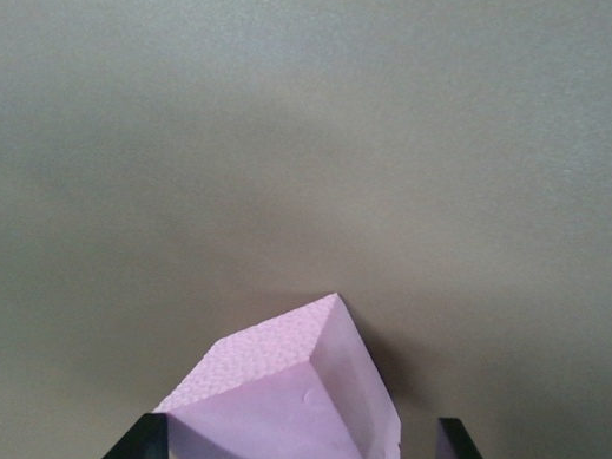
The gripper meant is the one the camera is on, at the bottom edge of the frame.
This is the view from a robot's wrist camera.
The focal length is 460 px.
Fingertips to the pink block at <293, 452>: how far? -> 1.0 in
